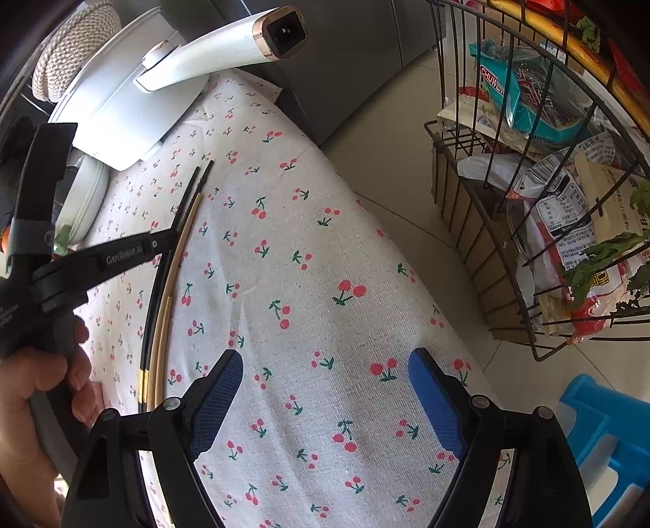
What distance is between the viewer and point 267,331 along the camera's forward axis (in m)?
0.14

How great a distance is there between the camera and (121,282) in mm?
211

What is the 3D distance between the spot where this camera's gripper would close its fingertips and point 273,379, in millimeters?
37

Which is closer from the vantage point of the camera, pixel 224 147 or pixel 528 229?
pixel 528 229

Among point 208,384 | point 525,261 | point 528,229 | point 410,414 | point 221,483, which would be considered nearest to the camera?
point 208,384

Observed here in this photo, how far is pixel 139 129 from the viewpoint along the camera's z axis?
20.1 centimetres

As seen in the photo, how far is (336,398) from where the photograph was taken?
0.12 meters

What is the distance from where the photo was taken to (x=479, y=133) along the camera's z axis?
17.9 centimetres

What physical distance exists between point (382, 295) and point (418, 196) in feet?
1.28

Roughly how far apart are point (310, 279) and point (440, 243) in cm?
35.4

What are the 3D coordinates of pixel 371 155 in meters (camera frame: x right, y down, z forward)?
(0.097, -0.284, 0.488)

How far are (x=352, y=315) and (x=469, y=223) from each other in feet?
0.77

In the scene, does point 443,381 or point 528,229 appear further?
point 528,229

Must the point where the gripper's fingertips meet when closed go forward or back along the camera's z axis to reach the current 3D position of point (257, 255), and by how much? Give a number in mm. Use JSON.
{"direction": "forward", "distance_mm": 28}

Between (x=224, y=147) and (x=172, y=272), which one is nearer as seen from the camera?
(x=172, y=272)

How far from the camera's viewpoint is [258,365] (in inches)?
5.52

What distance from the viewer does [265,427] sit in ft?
0.42

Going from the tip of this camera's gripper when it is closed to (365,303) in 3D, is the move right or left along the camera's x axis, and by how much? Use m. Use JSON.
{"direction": "right", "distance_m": 0.019}

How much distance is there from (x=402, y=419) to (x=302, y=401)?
2.14 inches

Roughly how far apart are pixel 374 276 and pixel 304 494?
0.451 ft

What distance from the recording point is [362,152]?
0.50 meters

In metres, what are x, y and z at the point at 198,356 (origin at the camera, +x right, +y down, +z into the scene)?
(-0.091, 0.050, 0.156)

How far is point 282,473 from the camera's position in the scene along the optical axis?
0.12 meters

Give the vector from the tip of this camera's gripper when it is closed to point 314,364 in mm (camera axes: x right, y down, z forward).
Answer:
(-8, 6, 0)

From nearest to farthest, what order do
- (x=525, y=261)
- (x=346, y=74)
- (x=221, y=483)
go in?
(x=221, y=483), (x=525, y=261), (x=346, y=74)

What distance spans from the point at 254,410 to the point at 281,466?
1.55 inches

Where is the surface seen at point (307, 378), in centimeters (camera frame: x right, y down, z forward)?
(-1.0, 5.0, 12.8)
